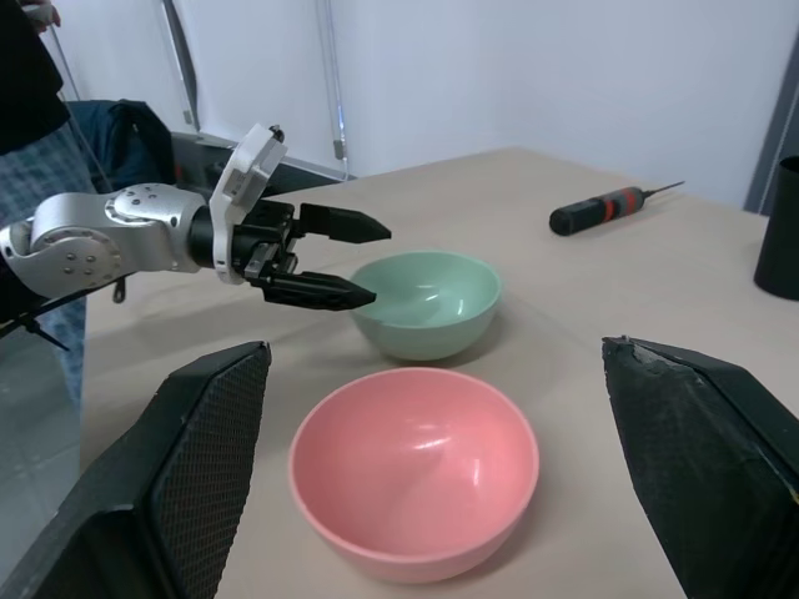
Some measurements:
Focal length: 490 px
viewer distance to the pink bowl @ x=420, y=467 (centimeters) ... 30
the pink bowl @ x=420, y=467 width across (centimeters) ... 12
